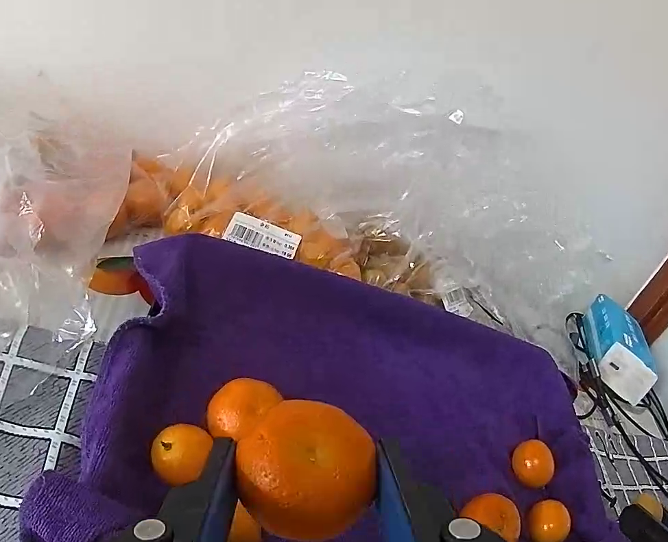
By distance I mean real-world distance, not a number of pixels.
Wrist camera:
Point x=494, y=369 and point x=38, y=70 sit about 49 cm from each other.
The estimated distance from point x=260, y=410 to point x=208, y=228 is 17 cm.
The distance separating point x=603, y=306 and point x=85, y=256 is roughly 61 cm.
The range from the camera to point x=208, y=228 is 31 cm.
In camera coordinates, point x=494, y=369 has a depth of 33 cm.
